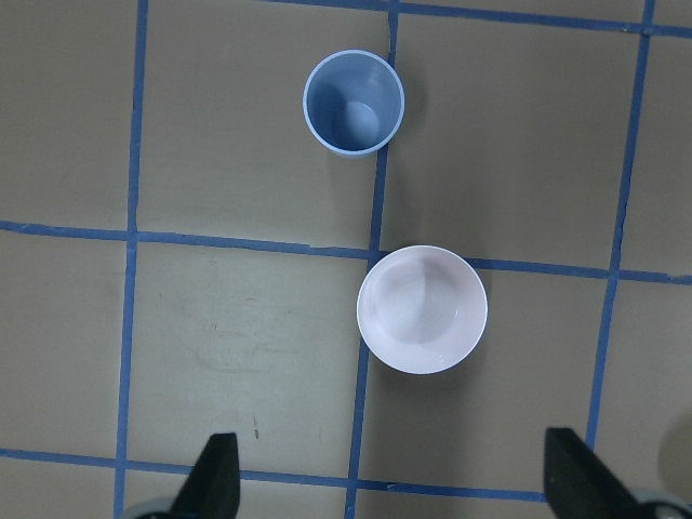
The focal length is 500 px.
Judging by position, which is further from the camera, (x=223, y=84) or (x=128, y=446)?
(x=128, y=446)

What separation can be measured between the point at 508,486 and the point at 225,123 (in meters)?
0.468

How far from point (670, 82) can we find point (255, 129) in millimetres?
406

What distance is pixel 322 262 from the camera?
50.0 centimetres

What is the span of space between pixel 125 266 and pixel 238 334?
0.131 metres

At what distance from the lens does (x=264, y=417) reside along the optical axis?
0.514 meters

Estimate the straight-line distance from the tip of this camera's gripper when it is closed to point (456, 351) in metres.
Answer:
0.322

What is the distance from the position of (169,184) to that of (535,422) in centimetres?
44.1

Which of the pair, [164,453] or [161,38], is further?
[164,453]

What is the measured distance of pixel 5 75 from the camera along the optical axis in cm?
48.5

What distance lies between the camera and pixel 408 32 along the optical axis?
0.481m

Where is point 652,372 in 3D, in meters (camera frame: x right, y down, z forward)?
(0.307, 0.116, 0.507)

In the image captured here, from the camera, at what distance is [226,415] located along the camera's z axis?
51.4cm

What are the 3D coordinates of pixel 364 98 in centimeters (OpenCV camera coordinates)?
(1.4, -15.3, 48.1)

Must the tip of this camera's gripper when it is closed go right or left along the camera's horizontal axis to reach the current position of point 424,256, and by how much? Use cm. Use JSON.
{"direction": "right", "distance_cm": 5.9}

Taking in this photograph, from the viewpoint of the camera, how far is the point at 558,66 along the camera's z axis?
18.98 inches

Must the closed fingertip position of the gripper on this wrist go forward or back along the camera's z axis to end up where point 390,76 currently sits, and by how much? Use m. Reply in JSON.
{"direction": "forward", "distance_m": 0.248}

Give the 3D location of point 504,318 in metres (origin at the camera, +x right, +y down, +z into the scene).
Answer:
(0.155, 0.060, 0.504)

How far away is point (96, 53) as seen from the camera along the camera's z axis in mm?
483

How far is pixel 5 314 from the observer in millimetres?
506

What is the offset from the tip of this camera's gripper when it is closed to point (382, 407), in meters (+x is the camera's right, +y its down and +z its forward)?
(0.020, 0.094, 0.352)

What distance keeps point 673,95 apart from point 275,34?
0.390 m

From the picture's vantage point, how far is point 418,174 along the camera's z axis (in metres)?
0.492

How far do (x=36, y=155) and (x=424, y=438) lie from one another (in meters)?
0.482
